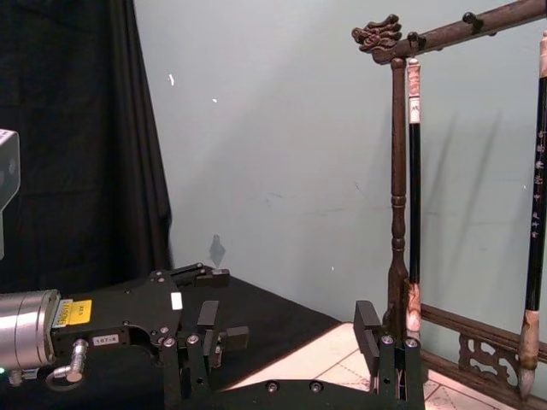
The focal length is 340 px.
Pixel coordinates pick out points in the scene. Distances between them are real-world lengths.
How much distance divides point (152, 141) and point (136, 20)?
330 mm

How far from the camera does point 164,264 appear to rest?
92.8 centimetres

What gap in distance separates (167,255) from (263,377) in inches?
24.33

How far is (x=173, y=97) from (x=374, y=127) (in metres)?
0.55

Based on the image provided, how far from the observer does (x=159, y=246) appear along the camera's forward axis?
913mm

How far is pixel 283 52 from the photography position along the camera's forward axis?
20.75 inches

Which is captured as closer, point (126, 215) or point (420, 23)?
point (420, 23)

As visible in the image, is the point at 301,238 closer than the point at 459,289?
No

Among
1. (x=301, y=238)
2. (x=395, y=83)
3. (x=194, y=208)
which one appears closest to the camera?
(x=395, y=83)

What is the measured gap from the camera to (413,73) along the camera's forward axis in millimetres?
262

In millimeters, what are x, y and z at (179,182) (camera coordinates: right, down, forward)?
(-230, -58, 849)

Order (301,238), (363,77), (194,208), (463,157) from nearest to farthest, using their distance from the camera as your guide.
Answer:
(463,157) → (363,77) → (301,238) → (194,208)

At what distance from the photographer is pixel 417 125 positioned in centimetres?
26.6

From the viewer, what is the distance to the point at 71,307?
0.27m

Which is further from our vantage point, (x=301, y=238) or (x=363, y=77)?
(x=301, y=238)

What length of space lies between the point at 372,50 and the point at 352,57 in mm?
140

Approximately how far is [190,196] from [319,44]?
0.48 metres

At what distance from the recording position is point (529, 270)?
0.742 ft

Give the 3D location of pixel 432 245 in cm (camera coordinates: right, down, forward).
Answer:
(19.0, 4.8, 39.6)

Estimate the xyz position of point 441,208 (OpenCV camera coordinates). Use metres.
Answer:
(0.194, 0.004, 0.382)

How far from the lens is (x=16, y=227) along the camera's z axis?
2.408 ft

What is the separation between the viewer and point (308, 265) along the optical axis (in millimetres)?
553

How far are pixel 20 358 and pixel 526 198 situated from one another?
445 millimetres
